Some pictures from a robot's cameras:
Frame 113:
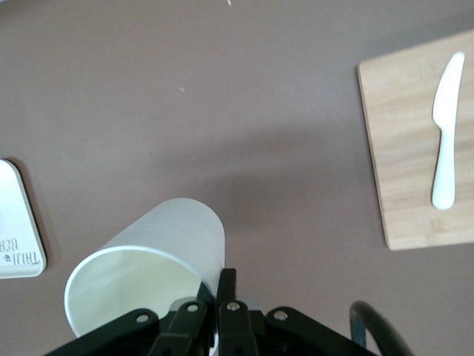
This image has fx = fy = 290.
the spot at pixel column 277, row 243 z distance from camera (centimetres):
42
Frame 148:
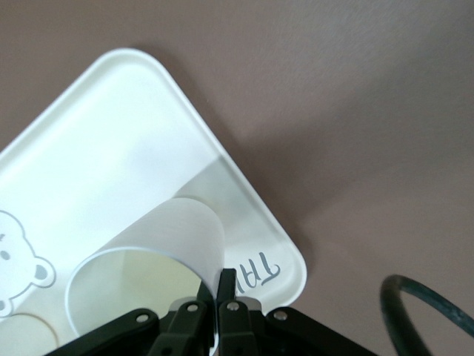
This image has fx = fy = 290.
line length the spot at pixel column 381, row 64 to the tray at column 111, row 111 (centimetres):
19
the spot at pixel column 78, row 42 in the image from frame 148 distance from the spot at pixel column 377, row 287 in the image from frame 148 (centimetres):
29
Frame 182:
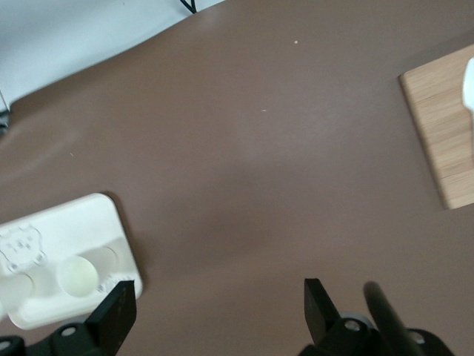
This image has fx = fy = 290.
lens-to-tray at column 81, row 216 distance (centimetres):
57
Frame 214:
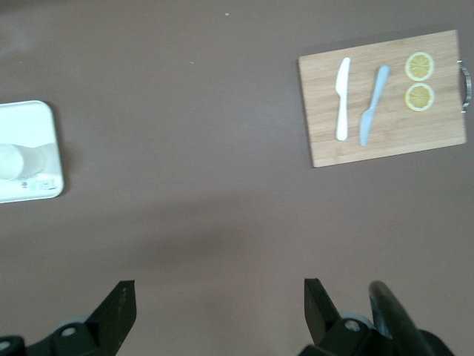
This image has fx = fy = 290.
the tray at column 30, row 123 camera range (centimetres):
64
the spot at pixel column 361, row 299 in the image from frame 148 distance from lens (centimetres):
23
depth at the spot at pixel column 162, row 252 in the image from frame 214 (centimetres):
67
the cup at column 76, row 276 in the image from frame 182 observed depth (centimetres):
51
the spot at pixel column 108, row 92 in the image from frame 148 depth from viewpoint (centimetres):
20
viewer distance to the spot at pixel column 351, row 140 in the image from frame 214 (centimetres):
62
